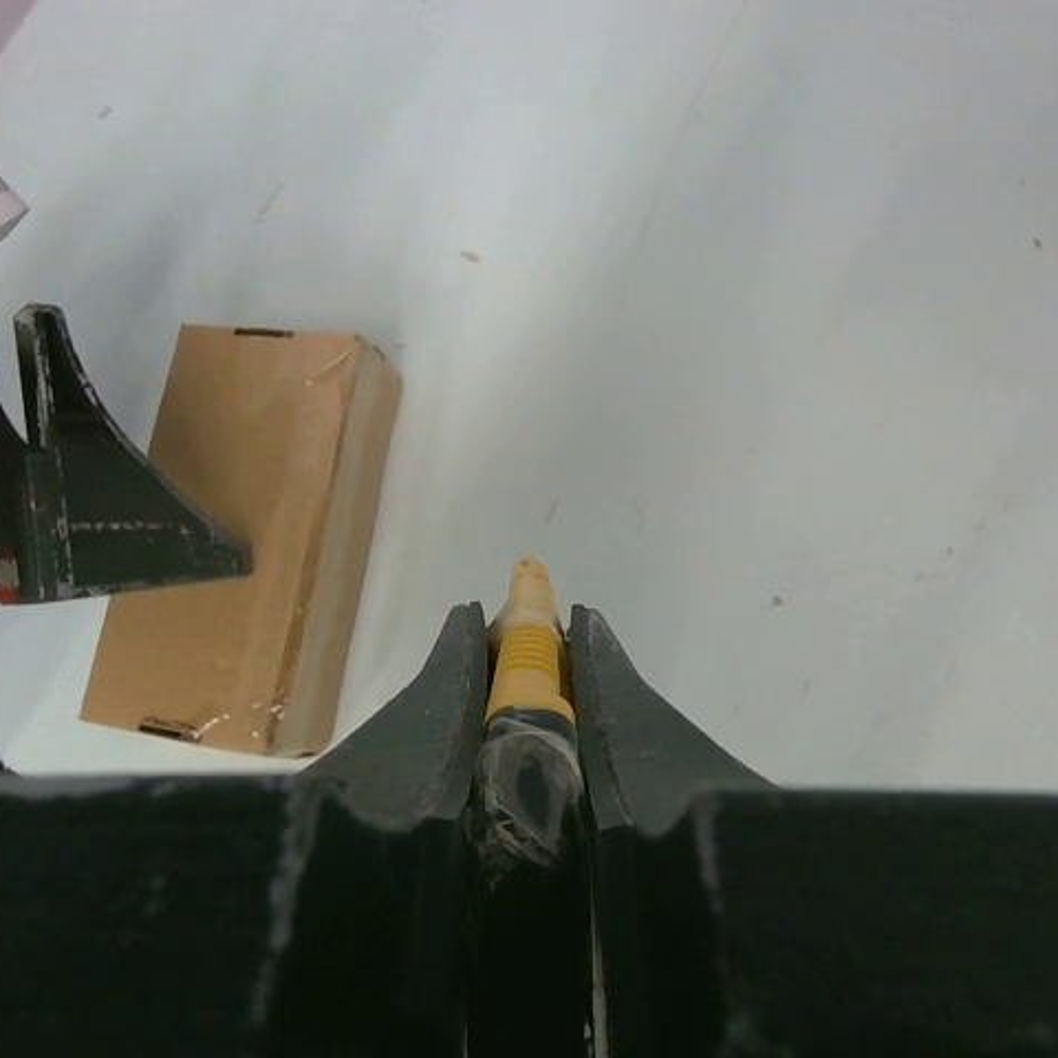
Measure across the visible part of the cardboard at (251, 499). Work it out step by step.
Real size ~ 17.8 cm
Endpoints: (202, 744), (285, 333)
Apparent size = sqrt((285 - 202)**2 + (744 - 333)**2) = 419 px
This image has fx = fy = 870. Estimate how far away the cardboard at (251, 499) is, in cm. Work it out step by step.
Depth = focal length * real size / apparent size = 870 * 17.8 / 419 = 37.0 cm
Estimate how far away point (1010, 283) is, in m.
0.368
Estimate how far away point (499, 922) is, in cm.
8.1
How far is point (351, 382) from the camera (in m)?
0.382
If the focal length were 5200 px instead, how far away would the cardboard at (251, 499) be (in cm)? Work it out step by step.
Depth = focal length * real size / apparent size = 5200 * 17.8 / 419 = 220.9 cm
